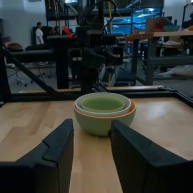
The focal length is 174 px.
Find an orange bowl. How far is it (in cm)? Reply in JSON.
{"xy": [131, 111], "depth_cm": 44.6}
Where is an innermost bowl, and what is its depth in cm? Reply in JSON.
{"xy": [103, 103], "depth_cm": 54.9}
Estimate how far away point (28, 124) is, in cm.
54.5
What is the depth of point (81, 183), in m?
0.317
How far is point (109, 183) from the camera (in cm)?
31.3
